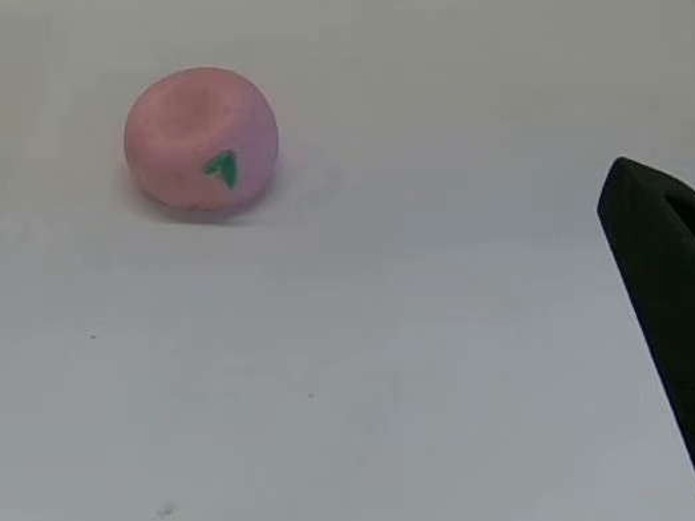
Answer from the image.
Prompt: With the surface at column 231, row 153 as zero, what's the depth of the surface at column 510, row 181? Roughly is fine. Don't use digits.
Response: Eight centimetres.

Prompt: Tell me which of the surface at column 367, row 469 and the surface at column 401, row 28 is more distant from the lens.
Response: The surface at column 401, row 28.

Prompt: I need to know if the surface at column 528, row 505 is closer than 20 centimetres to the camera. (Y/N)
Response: N.

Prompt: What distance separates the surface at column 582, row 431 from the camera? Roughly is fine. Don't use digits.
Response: Thirty-six centimetres.

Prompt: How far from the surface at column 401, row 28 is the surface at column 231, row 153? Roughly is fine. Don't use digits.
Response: Nineteen centimetres.

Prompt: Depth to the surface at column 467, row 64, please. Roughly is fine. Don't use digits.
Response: Fifty centimetres.

